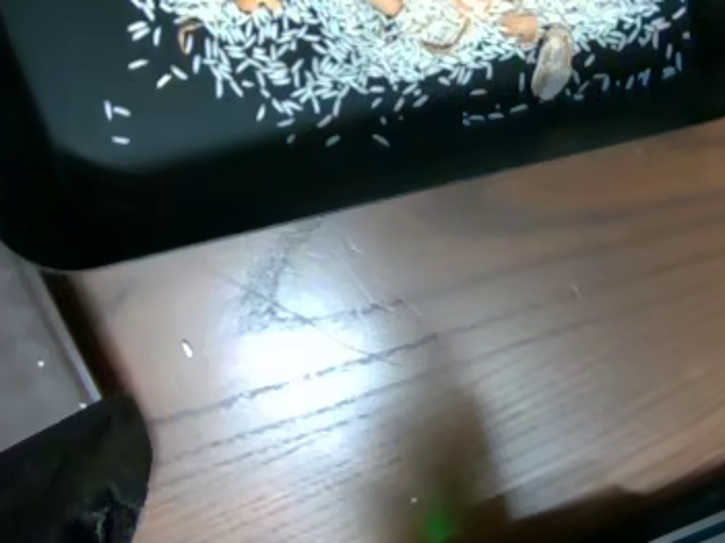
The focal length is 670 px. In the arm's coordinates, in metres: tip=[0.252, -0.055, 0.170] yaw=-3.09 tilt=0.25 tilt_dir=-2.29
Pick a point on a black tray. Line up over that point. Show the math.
Black tray: pixel (13, 21)
Going straight down, the gripper lands at: (391, 195)
Offset right in the image ≈ -0.128 m
Offset up in the image ≈ 0.063 m
Image right, in the arm's axes = (cos(yaw), sin(yaw)) = (cos(-3.09), sin(-3.09)) = (-0.999, -0.052)
Image up, in the arm's axes = (-sin(yaw), cos(yaw)) = (0.052, -0.999)
Move = offset right × image right + offset up × image up = -0.128 × (-0.999, -0.052) + 0.063 × (0.052, -0.999) = (0.131, -0.056) m
Goal = tip + move = (0.252, -0.055) + (0.131, -0.056) = (0.383, -0.111) m
Length of the move = √(0.131² + (-0.056)²) = 0.142 m
Lined up to begin with (within 0.02 m)? 0.142 ≥ 0.02, so no
